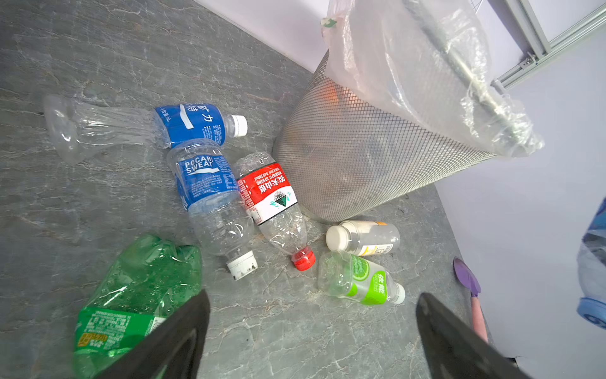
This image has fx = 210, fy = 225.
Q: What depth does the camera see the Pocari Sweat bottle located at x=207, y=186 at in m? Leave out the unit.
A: 0.241
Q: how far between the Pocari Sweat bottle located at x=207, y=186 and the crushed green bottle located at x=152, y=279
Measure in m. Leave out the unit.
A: 0.097
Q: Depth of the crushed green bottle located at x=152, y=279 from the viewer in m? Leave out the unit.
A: 0.201
